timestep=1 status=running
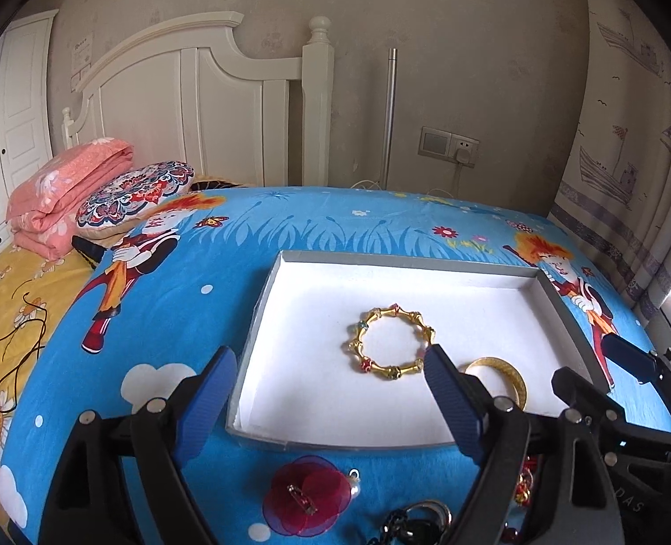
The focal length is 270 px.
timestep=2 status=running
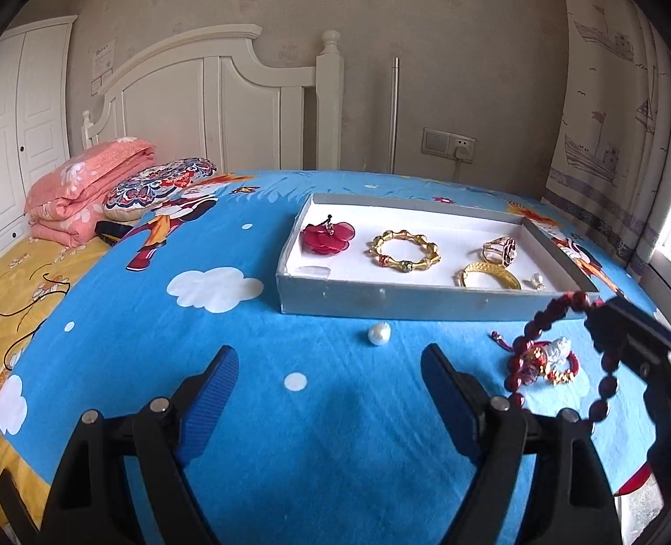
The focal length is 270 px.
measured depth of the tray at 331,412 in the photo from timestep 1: 16 cm
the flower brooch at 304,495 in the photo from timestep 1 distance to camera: 10 cm
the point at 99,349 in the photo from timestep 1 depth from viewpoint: 18 cm
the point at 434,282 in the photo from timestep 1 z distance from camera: 26 cm
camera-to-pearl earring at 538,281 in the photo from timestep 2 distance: 22 cm
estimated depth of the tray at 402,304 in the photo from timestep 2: 18 cm
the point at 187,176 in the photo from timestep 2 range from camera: 62 cm
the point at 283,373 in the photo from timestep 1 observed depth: 18 cm
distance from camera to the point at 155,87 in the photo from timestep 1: 67 cm
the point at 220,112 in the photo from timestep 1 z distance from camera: 71 cm
